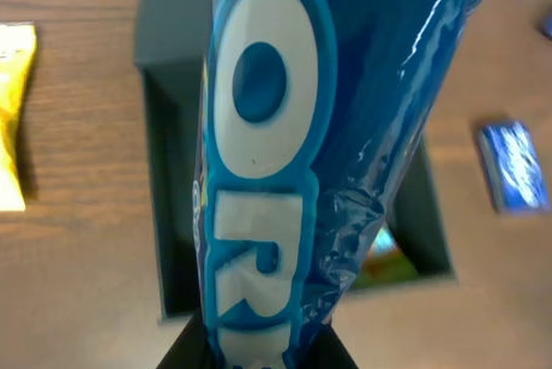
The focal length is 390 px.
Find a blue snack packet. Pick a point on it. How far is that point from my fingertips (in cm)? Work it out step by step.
Where the fingertips would meet: pixel (251, 326), depth ≈ 9.5 cm
Blue snack packet: pixel (514, 174), depth ≈ 32.9 cm
Forward = object depth − fingertip depth = 32.9 − 9.5 = 23.4 cm
Right of the fingertips ≈ 22.1 cm
Down from the fingertips ≈ -4.5 cm
Total distance = √(forward² + right² + down²) = √(23.4² + 22.1² + (-4.5)²) = 32.5 cm
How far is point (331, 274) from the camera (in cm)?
6.5
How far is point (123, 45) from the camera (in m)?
0.36
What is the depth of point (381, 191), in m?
0.06
